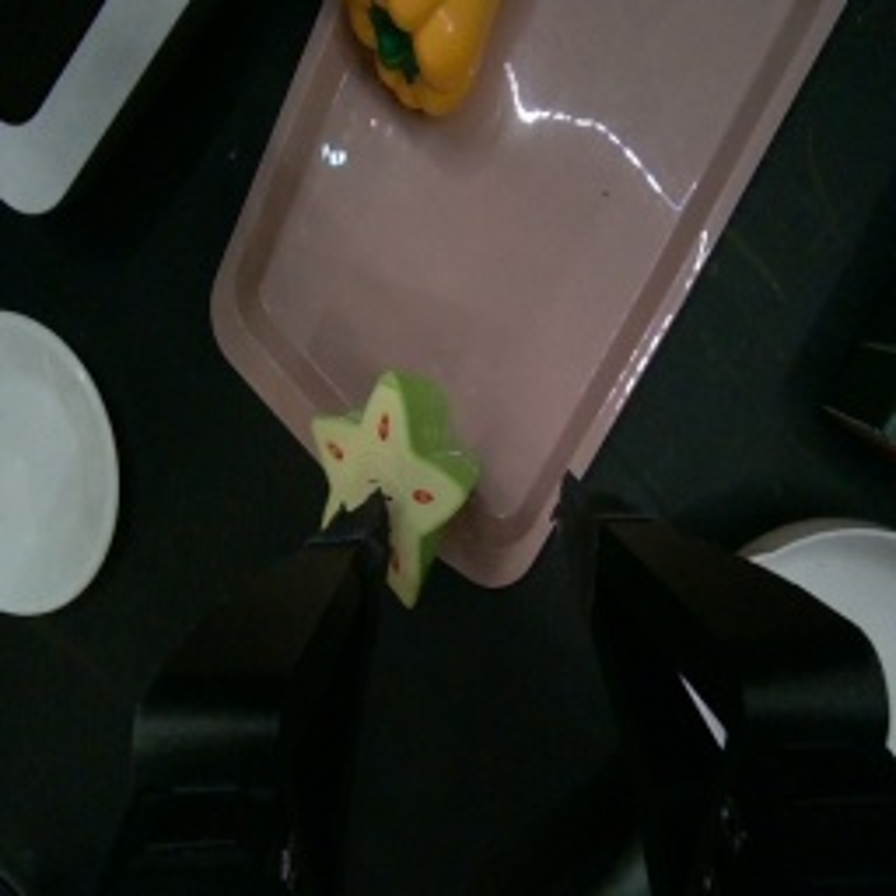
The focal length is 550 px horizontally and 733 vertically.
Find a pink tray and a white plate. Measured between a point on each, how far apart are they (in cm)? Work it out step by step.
Pink tray: at (561, 267), depth ≈ 20.3 cm
White plate: at (50, 463), depth ≈ 23.1 cm
Difference in the image plane ≈ 21.8 cm
Depth difference = 23.1 - 20.3 = 2.8 cm
Distance = √(difference in the image plane² + depth difference²) = √(21.8² + 2.8²) = 22.0 cm
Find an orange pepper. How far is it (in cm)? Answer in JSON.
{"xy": [428, 36], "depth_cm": 16.5}
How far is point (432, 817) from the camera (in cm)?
23.8
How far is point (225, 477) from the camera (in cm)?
22.6
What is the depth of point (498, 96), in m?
0.199
